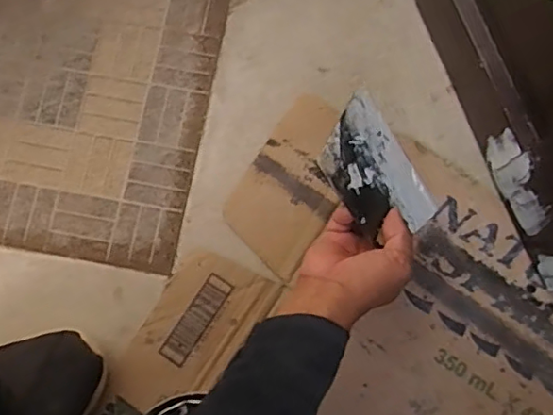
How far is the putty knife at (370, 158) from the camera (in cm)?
52.0
